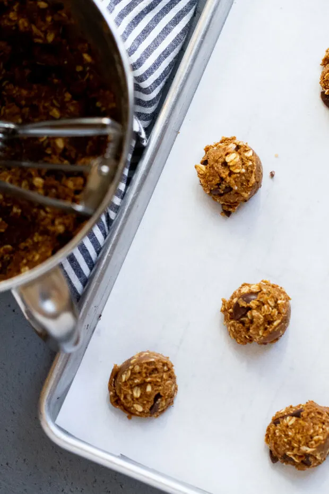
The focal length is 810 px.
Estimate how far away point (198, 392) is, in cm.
53.1
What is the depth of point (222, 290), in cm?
53.5
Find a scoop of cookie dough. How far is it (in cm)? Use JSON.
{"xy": [230, 173], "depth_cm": 51.8}
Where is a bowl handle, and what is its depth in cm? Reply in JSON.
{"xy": [50, 309], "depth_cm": 40.8}
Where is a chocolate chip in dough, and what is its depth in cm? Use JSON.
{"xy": [289, 415], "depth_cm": 50.8}
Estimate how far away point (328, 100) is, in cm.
53.0
